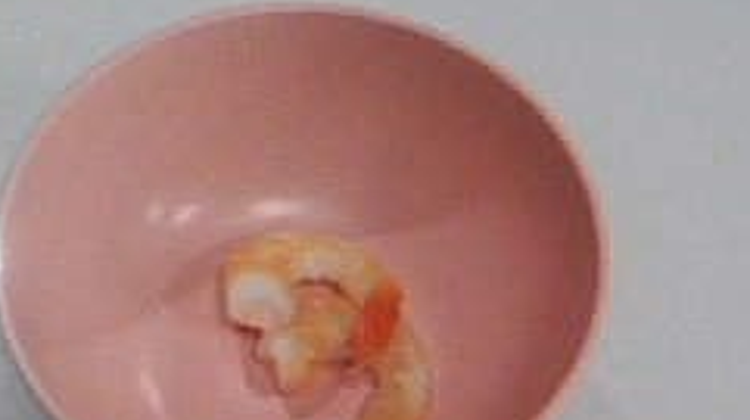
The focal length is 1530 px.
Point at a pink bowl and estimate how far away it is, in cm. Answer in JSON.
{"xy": [346, 122], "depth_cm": 38.0}
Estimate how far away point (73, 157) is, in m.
0.355
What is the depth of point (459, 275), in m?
0.370
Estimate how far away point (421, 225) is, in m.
0.380
